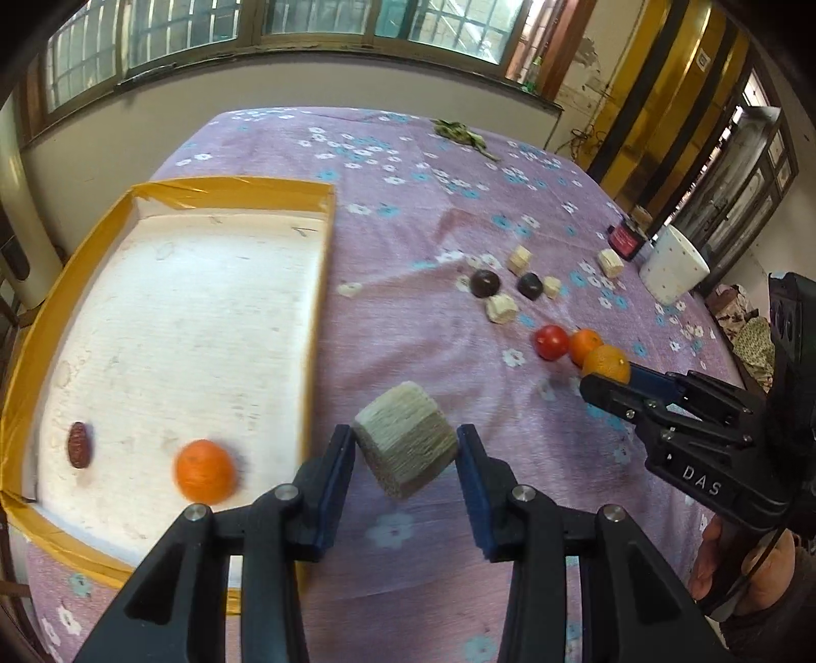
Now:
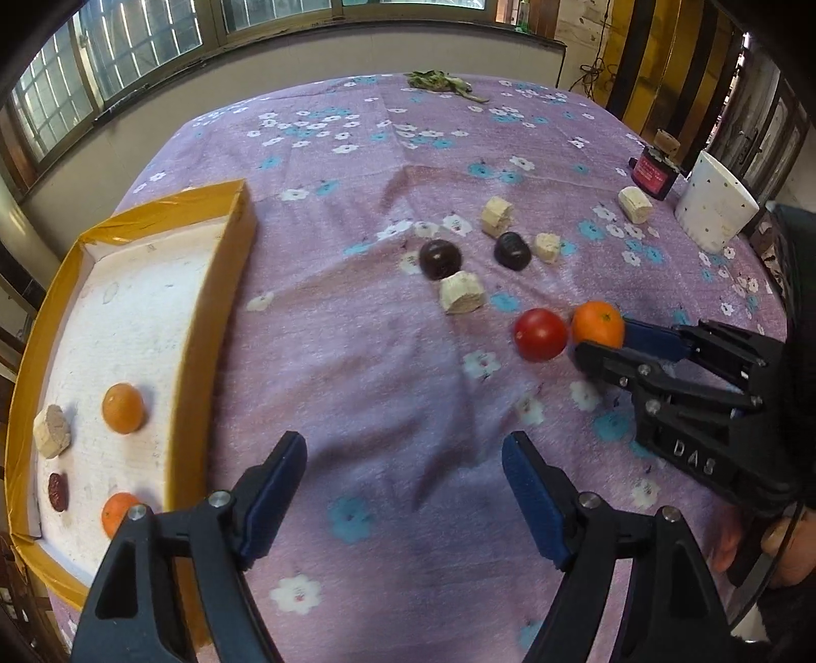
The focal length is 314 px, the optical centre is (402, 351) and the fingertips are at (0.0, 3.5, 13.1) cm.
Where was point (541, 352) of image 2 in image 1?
[554, 353]
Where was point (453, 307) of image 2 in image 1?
[498, 317]
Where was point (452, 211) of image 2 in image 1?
[486, 251]
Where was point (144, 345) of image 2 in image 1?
[217, 305]
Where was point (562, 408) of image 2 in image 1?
[566, 393]
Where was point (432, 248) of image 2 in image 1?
[481, 275]
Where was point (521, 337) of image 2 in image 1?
[542, 341]
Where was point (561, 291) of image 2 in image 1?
[561, 318]
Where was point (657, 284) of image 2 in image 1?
[622, 323]
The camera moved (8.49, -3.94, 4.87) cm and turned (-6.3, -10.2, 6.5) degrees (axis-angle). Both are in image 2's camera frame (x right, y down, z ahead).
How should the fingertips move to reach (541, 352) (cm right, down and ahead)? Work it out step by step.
Same point in image 1: (554, 353)
Lens distortion: too large to triangulate
Depth by eye ≈ 15.8 cm
Right of the camera ≈ 7.5 cm
Down from the camera ≈ 0.1 cm
Offset = (right, down, depth) - fingertips = (7.5, 0.1, 15.8) - (0.0, 3.5, 13.1) = (7.5, -3.4, 2.7) cm
Between the fingers? no
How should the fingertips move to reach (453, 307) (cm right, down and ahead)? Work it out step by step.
Same point in image 1: (498, 317)
Lens distortion: small
With the camera's turn undone = (498, 317) rotated by (6.3, 10.2, -6.5) degrees = (559, 262)
Disparity in x = 559 - 453 = 106 px
Pixels from centre = 559 - 402 = 157 px
Depth = (focal length × move right - pixels from centre × move ahead) / disparity = (314 × 8.49 - 157 × 4.87) / 106 = (2665.86 - 764.59) / 106 = 1901.27 / 106 = 17.9 cm
Right of the camera = (x - centre x) × depth / focal length = (453 - 402) × 17.9 / 314 = 2.9 cm
Down from the camera = (y - centre y) × depth / focal length = (307 - 351) × 17.9 / 314 = -2.5 cm
Offset = (right, down, depth) - fingertips = (2.9, -2.5, 17.9) - (0.0, 3.5, 13.1) = (2.9, -6.0, 4.8) cm
Between the fingers? no
